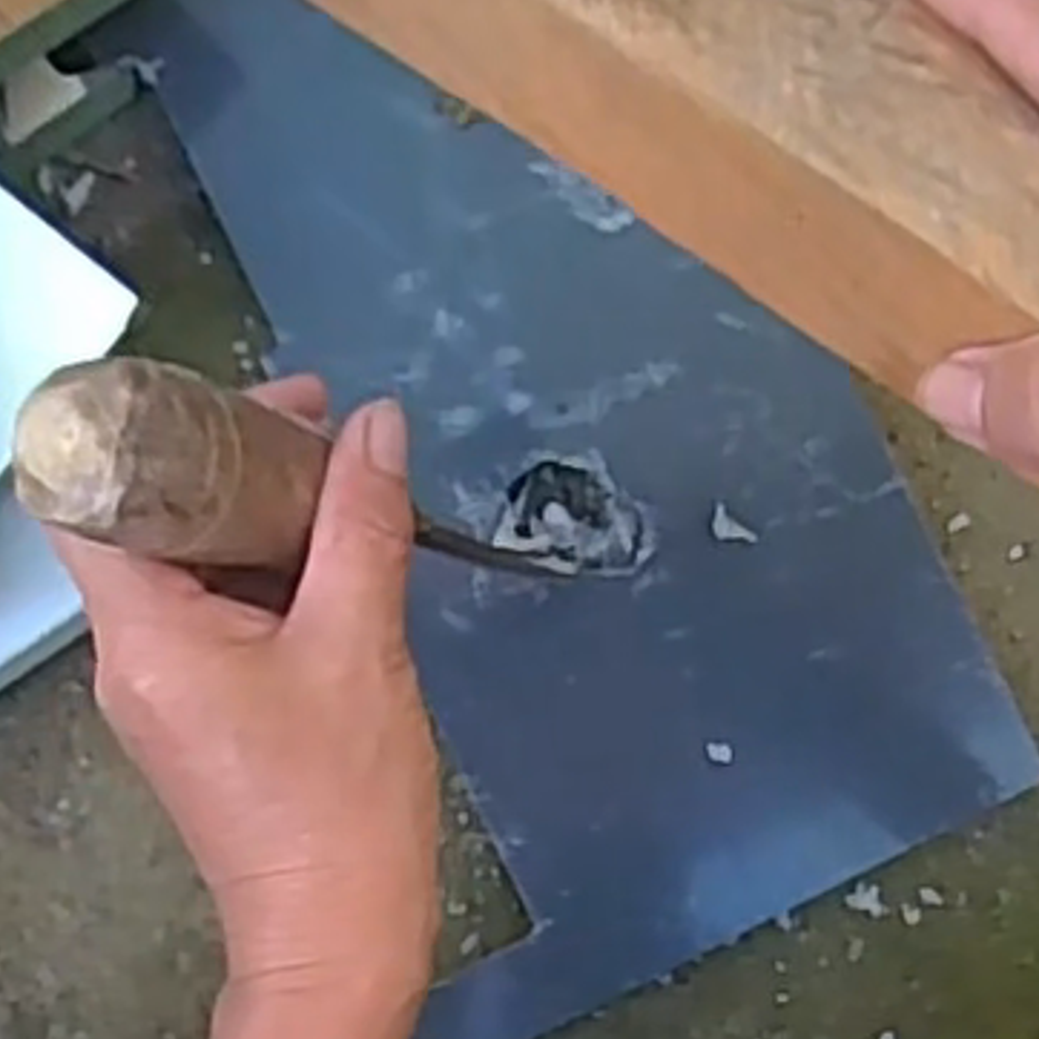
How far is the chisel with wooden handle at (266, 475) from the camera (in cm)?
40.7
